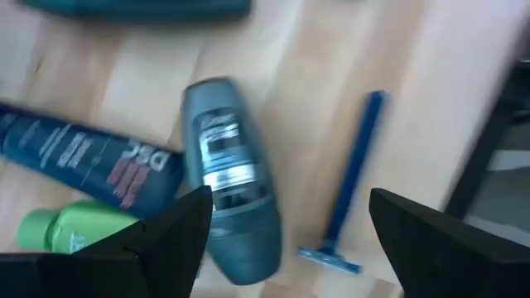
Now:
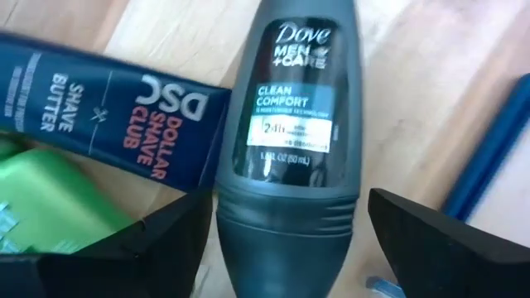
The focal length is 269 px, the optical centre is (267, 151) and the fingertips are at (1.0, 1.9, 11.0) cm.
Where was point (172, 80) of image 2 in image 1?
[146, 144]
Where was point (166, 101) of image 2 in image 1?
[140, 156]
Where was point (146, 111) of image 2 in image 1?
[127, 161]
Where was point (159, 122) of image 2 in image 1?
[134, 169]
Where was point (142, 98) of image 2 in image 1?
[126, 153]
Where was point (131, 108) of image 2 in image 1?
[117, 158]
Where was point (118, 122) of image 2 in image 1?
[108, 169]
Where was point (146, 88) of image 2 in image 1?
[130, 148]
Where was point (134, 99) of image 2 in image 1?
[118, 155]
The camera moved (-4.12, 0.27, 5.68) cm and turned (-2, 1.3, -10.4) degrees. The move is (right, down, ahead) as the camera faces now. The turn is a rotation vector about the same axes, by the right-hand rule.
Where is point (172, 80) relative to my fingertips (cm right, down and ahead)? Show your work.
Match in image 1: (146, 144)
Lens distortion: small
Corrected for the turn = (146, 144) rotated by (2, -1.3, 10.4) degrees = (142, 112)
Disparity in y = 112 - 80 = 32 px
Pixels from centre = 112 - 151 = -39 px
Depth = (focal length · move down - pixels from centre · move ahead) / disparity = (269 · 0.27 - (-39) · 5.68) / 32 = (72.63 - (-221.52)) / 32 = 294.15 / 32 = 9.2 cm
Right of the camera = (x - centre x) · depth / focal length = (172 - 267) · 9.2 / 269 = -3.2 cm
Down from the camera = (y - centre y) · depth / focal length = (80 - 151) · 9.2 / 269 = -2.4 cm
Offset = (right, down, depth) - fingertips = (-3.2, -2.4, 9.2) - (1.0, 1.9, 11.0) = (-4.2, -4.3, -1.8) cm
Between the fingers? no
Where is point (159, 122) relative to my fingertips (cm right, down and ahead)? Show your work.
Match in image 1: (134, 169)
Lens distortion: small
Corrected for the turn = (134, 169) rotated by (2, -1.3, 10.4) degrees = (126, 135)
Disparity in x = 126 - 159 = -33 px
Pixels from centre = 126 - 267 = -141 px
Depth = (focal length · move right - pixels from centre · move ahead) / disparity = (269 · (-4.12) - (-141) · 5.68) / (-33) = (-1108.28 - (-800.88)) / (-33) = -307.4 / (-33) = 9.3 cm
Right of the camera = (x - centre x) · depth / focal length = (159 - 267) · 9.3 / 269 = -3.7 cm
Down from the camera = (y - centre y) · depth / focal length = (122 - 151) · 9.3 / 269 = -1.0 cm
Offset = (right, down, depth) - fingertips = (-3.7, -1.0, 9.3) - (1.0, 1.9, 11.0) = (-4.7, -2.9, -1.7) cm
Between the fingers? no
